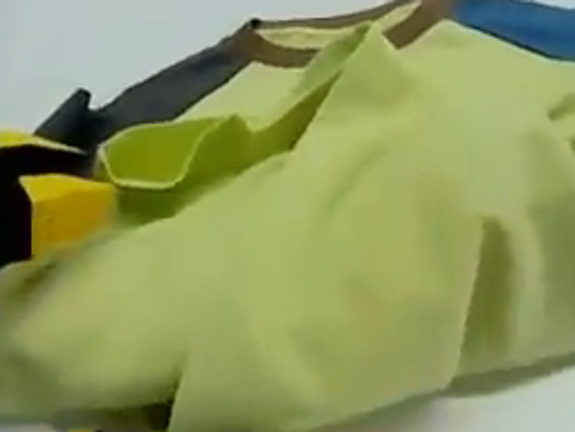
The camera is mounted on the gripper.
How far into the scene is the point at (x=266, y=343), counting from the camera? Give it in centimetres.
11.7
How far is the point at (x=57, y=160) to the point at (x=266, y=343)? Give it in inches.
5.4
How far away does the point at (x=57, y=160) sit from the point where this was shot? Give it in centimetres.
19.4
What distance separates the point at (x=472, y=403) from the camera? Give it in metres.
0.121
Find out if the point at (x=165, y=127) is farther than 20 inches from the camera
No
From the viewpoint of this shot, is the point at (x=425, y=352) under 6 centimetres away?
No
